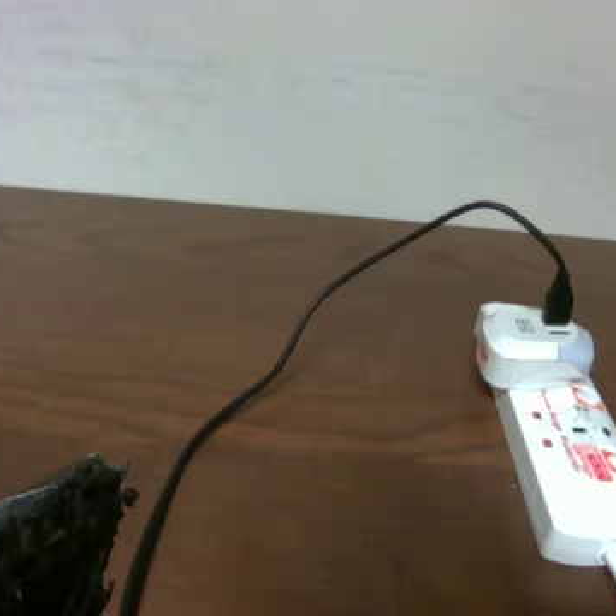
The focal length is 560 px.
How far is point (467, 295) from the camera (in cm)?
49.1
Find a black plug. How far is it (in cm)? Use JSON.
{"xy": [560, 293], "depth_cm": 35.0}
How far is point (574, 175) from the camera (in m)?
0.606
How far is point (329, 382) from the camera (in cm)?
37.4
